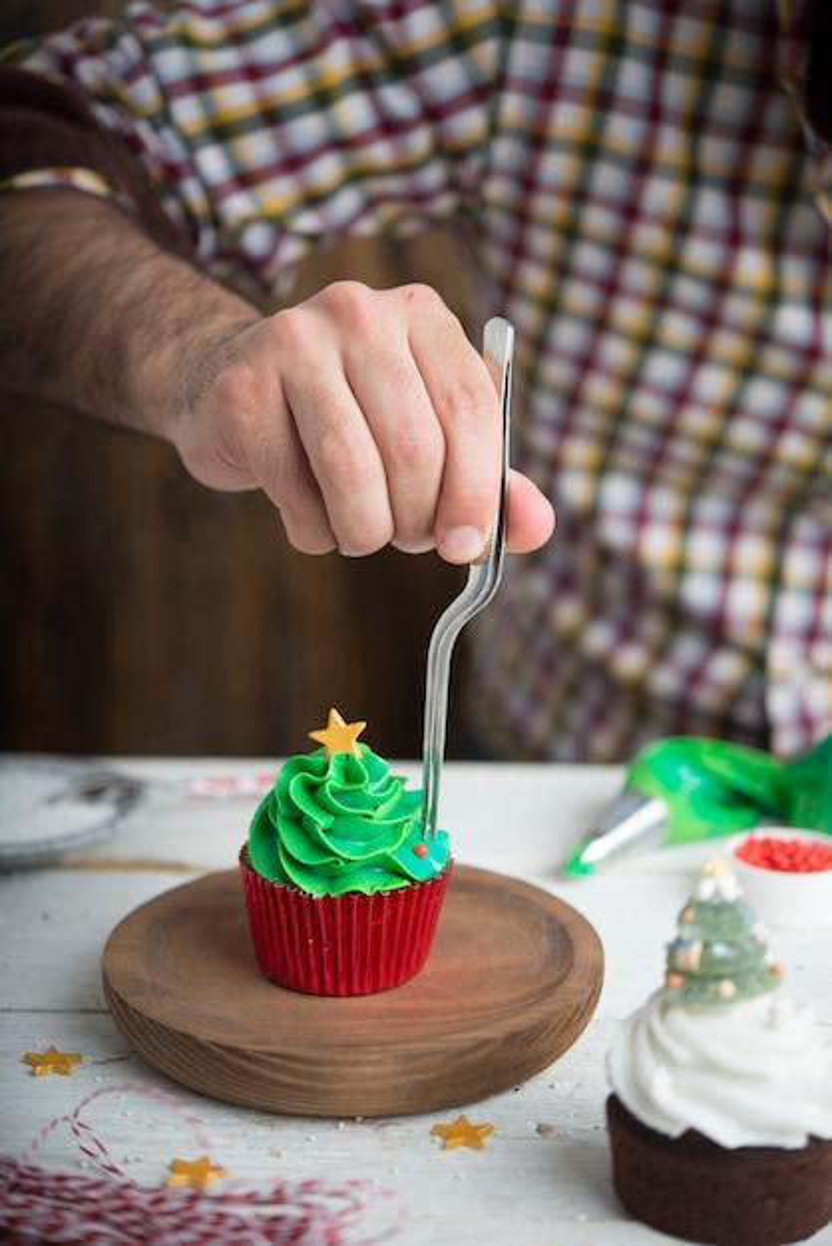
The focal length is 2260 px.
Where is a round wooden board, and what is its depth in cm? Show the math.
Position in the image: (357, 1041)
Edges: (110, 1010), (596, 998)
Apparent span = √((596 − 110)² + (1010 − 998)²) = 486 px
Actual span ≈ 14.4 cm
Distance = focal length × actual span / apparent span = 2260 × 14.4 / 486 = 67.0 cm
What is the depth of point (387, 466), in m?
0.694
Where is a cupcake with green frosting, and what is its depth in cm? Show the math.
Position in the image: (343, 872)
Edges: (337, 711), (345, 994)
Apparent span = √((345 − 337)² + (994 − 711)²) = 283 px
Actual span ≈ 8.7 cm
Distance = focal length × actual span / apparent span = 2260 × 8.7 / 283 = 69.5 cm
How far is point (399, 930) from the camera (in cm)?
68.5
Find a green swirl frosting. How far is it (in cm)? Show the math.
Position in the image: (343, 827)
Edges: (255, 815), (446, 842)
Apparent span = √((446 − 255)² + (842 − 815)²) = 193 px
Actual span ≈ 6.0 cm
Distance = focal length × actual span / apparent span = 2260 × 6.0 / 193 = 70.3 cm
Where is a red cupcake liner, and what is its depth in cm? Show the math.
Position in the image: (341, 934)
Edges: (251, 932), (432, 936)
Apparent span = √((432 − 251)² + (936 − 932)²) = 181 px
Actual span ≈ 5.5 cm
Distance = focal length × actual span / apparent span = 2260 × 5.5 / 181 = 68.7 cm
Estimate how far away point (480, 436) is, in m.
0.692
